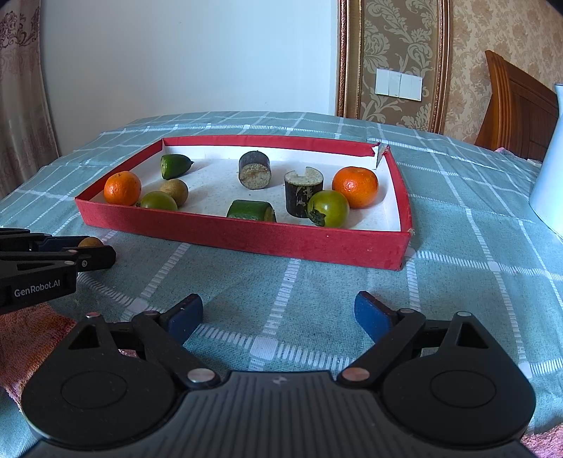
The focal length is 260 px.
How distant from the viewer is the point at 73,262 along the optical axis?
12.1 centimetres

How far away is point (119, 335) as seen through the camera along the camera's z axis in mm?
76

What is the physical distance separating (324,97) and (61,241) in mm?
880

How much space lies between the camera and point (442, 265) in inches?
7.19

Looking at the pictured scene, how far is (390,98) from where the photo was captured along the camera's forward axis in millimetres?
732

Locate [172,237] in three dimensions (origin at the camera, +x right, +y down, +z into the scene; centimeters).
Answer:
(-8.9, 0.3, 20.6)

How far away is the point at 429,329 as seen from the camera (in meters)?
0.08

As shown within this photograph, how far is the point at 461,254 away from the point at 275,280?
16.6 centimetres

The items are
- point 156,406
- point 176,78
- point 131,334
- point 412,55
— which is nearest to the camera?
point 156,406

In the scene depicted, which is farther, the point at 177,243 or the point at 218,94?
the point at 218,94

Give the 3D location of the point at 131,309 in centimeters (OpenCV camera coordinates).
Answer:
(-9.9, 5.0, 15.2)

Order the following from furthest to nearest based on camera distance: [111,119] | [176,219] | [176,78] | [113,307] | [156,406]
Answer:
[111,119]
[176,78]
[176,219]
[113,307]
[156,406]

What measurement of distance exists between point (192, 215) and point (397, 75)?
840 mm

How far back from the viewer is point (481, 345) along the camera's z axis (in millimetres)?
62

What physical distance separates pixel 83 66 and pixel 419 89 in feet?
4.23

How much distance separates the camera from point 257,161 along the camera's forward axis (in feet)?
0.84

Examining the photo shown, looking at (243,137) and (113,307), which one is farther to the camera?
(243,137)

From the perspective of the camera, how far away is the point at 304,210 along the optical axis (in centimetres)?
23.0

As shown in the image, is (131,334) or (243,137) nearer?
(131,334)

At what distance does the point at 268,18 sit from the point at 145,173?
0.73m

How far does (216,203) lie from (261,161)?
0.06 meters

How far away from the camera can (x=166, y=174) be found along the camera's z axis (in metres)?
0.29

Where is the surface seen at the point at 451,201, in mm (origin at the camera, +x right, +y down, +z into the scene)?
(209, -40, 268)
